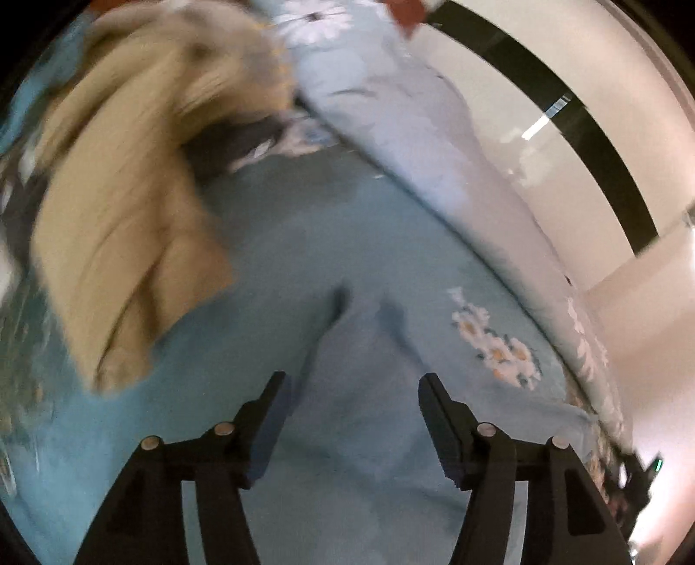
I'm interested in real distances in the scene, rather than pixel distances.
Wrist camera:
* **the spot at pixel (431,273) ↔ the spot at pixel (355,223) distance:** 11.4 cm.
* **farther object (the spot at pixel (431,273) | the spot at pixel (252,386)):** The spot at pixel (431,273).
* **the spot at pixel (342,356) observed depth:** 19.5 cm.
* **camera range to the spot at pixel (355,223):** 28.9 cm.
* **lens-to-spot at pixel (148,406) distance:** 10.6 cm.
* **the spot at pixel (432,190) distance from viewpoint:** 40.2 cm.
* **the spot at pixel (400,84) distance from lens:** 46.5 cm.
